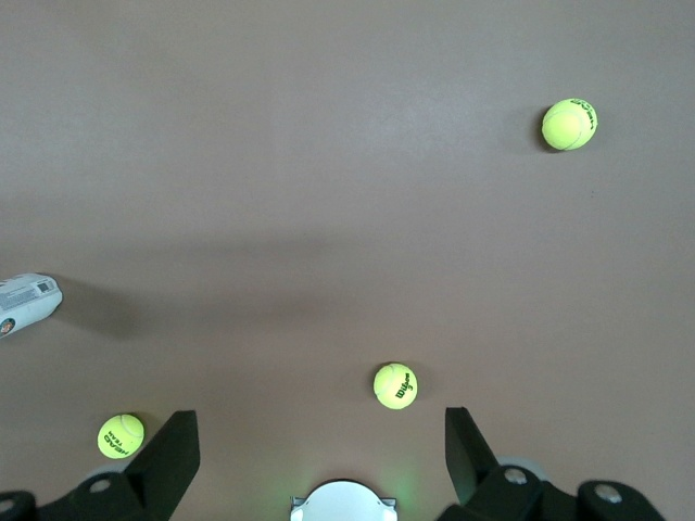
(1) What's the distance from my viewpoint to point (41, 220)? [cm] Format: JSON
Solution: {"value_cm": 65.4}
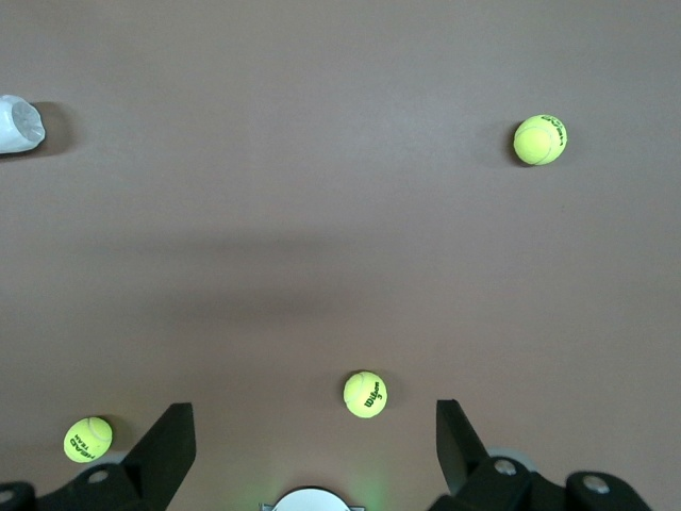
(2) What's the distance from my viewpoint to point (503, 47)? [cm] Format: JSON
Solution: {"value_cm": 57.6}
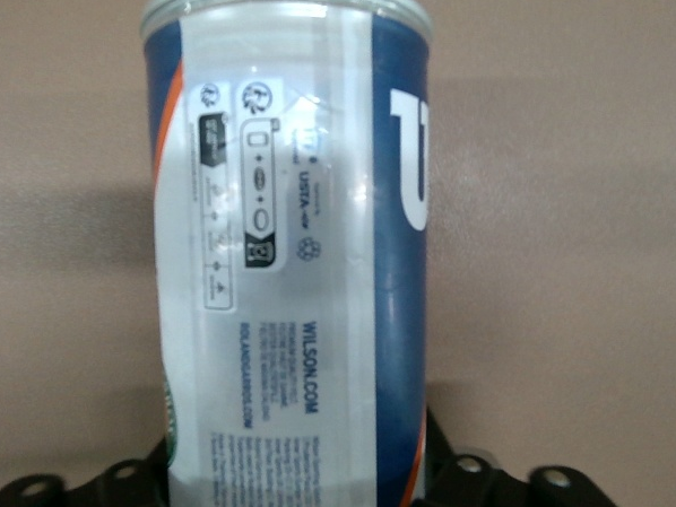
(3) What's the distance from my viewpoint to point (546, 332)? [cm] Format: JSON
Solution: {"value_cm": 16.6}
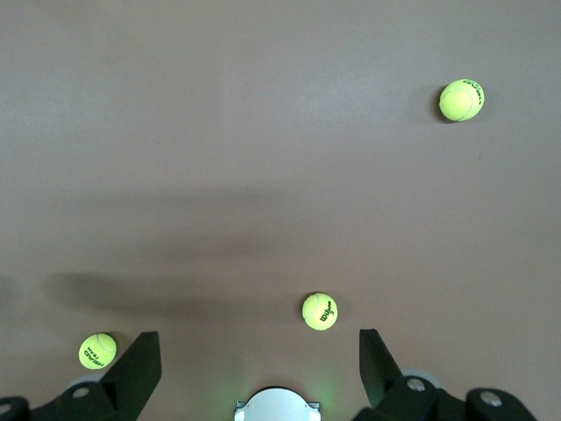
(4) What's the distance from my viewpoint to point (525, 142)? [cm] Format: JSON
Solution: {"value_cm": 61.3}
